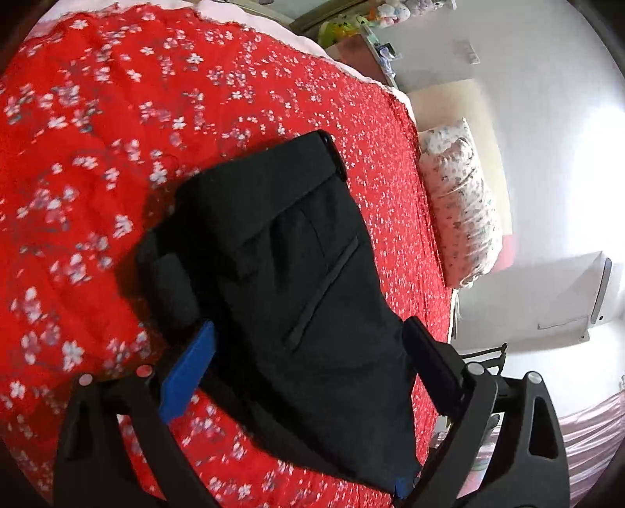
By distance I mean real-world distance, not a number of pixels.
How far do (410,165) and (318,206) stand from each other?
33.07 inches

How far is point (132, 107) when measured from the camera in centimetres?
8.2

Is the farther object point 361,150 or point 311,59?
point 361,150

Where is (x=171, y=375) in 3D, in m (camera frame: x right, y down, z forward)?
(-0.048, 0.041, 0.064)

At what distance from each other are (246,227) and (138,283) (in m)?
0.062

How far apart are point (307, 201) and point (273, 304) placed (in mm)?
78

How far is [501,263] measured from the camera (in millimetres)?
1538

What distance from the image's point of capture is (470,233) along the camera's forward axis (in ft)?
3.127

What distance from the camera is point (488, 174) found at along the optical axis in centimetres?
129.1

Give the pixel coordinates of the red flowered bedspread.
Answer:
(97, 157)

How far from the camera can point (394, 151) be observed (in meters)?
0.633

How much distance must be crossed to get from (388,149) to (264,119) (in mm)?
495

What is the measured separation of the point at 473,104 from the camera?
1.108 m

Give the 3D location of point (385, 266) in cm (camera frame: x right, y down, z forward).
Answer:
(12.9, 2.1, 40.5)

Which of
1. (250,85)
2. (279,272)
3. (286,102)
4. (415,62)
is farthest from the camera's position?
(415,62)

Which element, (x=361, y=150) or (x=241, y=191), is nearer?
(x=241, y=191)

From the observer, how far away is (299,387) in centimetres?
13.4

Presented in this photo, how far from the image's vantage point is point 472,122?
3.831ft
